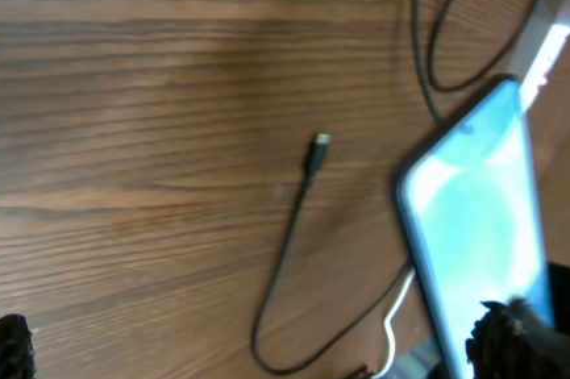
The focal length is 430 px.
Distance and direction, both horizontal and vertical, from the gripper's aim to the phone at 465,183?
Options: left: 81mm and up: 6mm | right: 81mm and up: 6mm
right: 81mm and up: 6mm
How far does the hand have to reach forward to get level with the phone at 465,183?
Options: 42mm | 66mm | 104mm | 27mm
66mm
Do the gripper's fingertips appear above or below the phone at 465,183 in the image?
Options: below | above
below
